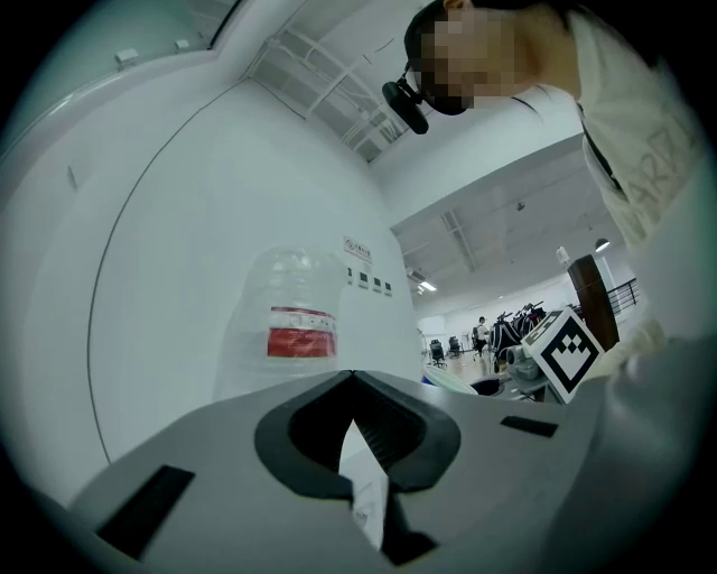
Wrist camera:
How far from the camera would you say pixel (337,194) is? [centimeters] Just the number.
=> 115.6
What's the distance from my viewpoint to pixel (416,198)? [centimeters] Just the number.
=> 156.3
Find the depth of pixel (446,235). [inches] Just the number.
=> 143.9
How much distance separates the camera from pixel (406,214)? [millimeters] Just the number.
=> 1623
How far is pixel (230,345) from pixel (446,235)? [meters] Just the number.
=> 4.307
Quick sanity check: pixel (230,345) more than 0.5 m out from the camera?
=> no
